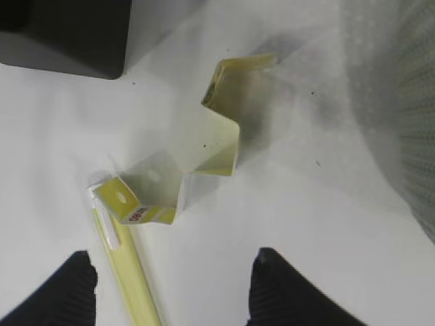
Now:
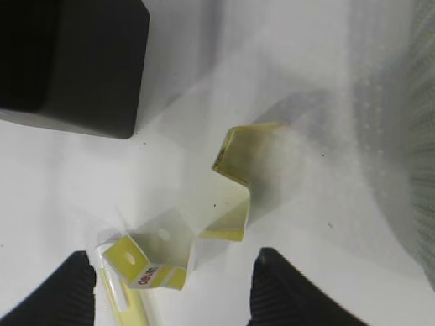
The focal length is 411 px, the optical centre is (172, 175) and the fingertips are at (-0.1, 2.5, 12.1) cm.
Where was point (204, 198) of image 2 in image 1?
[194, 137]
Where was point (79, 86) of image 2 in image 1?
[64, 11]
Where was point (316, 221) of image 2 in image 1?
[305, 160]
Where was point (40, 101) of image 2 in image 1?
[23, 20]
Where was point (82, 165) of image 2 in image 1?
[71, 107]
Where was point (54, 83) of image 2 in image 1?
[37, 2]
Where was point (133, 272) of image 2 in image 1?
[125, 210]
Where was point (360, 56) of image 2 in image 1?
out of view
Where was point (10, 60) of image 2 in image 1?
out of view
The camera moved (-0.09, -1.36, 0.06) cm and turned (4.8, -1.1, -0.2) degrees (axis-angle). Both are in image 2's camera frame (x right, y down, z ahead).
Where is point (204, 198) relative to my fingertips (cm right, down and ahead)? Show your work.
Same point in image 1: (194, 137)
Lens distortion: small
Without the rotation = (194, 137) rotated by (-4.8, 1.1, 0.2) degrees = (202, 172)
Disparity in y = 172 - 198 = -26 px
Pixels from centre = 172 - 175 = -3 px
Depth = (focal length * move down - pixels from centre * move ahead) / disparity = (411 * (-1.36) - (-3) * 0.06) / (-26) = (-558.96 - (-0.18)) / (-26) = -558.78 / (-26) = 21.5 cm
Right of the camera = (x - centre x) * depth / focal length = (204 - 172) * 21.5 / 411 = 1.7 cm
Down from the camera = (y - centre y) * depth / focal length = (198 - 175) * 21.5 / 411 = 1.2 cm
Offset = (right, down, depth) - fingertips = (1.7, 1.2, 21.5) - (-0.1, 2.5, 12.1) = (1.8, -1.3, 9.4) cm
Between the fingers? no
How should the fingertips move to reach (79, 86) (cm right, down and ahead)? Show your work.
Same point in image 1: (64, 11)
Lens distortion: small
Without the rotation = (64, 11) rotated by (-4.8, 1.1, 0.2) degrees = (76, 50)
Disparity in y = 50 - 86 = -36 px
Pixels from centre = 50 - 175 = -125 px
Depth = (focal length * move down - pixels from centre * move ahead) / disparity = (411 * (-1.36) - (-125) * 0.06) / (-36) = (-558.96 - (-7.5)) / (-36) = -551.46 / (-36) = 15.3 cm
Right of the camera = (x - centre x) * depth / focal length = (79 - 172) * 15.3 / 411 = -3.5 cm
Down from the camera = (y - centre y) * depth / focal length = (86 - 175) * 15.3 / 411 = -3.3 cm
Offset = (right, down, depth) - fingertips = (-3.5, -3.3, 15.3) - (-0.1, 2.5, 12.1) = (-3.4, -5.8, 3.2) cm
Between the fingers? no
